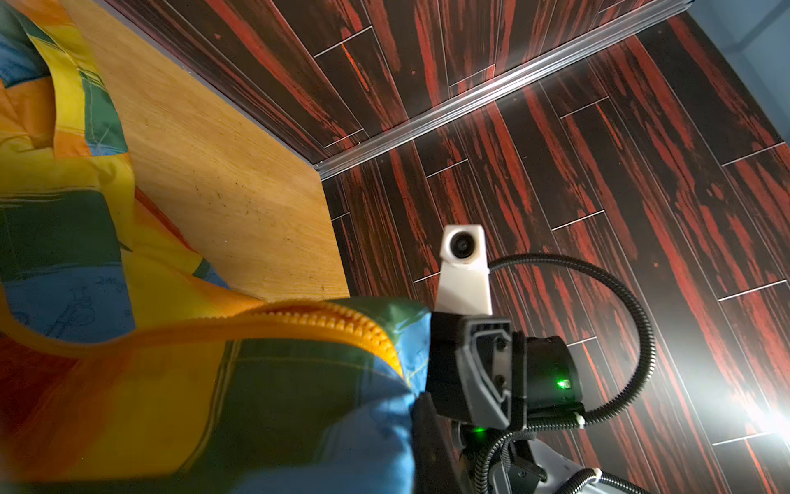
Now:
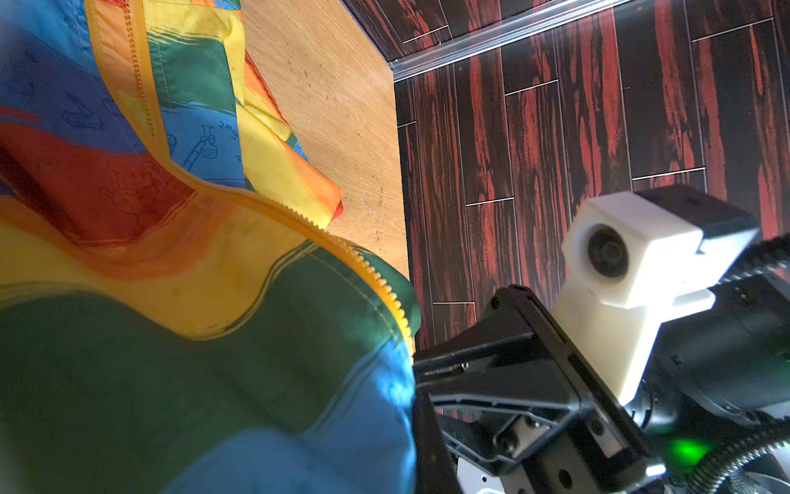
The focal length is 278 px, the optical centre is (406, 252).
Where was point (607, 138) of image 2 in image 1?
[521, 199]
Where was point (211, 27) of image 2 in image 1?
[83, 178]
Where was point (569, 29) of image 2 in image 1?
[465, 119]
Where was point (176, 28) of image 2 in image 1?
[33, 187]
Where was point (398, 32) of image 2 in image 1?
[318, 140]
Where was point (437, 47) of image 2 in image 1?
[357, 147]
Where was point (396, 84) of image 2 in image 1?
[324, 182]
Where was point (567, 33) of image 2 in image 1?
[465, 123]
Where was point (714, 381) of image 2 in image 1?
moved
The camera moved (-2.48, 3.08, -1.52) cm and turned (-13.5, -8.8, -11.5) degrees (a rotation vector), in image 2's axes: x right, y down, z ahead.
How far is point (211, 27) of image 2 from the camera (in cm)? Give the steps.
Match in image 1: (83, 178)
Lens distortion: small, but non-square pixels can throw off triangulation
Depth by eye ≈ 23.8 cm
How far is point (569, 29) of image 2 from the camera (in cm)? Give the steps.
Match in image 1: (465, 119)
Lens distortion: small, but non-square pixels can throw off triangulation
Depth by eye ≈ 60.4 cm
